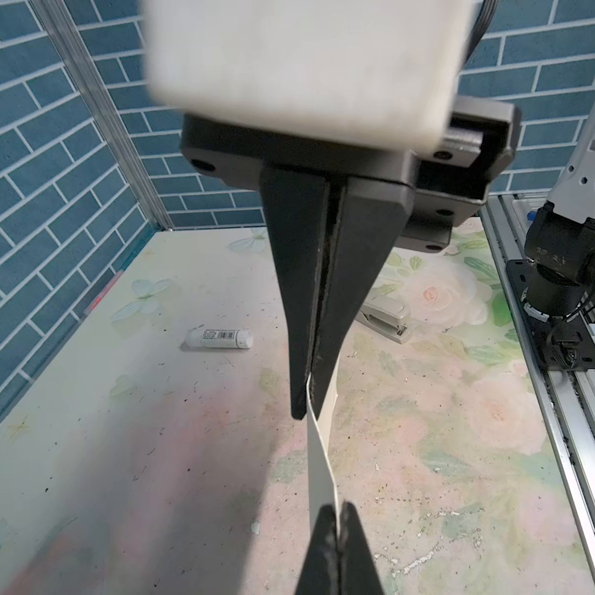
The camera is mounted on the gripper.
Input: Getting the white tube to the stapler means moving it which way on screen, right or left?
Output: Right
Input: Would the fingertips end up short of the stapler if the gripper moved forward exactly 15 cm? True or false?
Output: True
